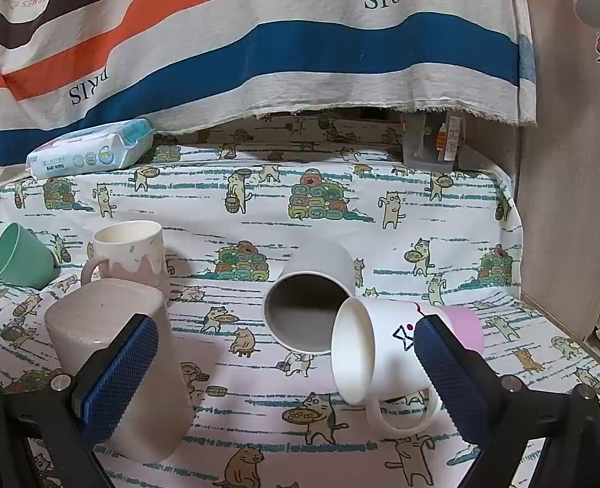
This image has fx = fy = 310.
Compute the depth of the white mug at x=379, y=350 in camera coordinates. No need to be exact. 174 millimetres.
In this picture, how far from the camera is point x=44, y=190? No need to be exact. 354 millimetres.
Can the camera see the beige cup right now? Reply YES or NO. YES.
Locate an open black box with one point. Not found.
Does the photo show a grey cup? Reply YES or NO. YES.
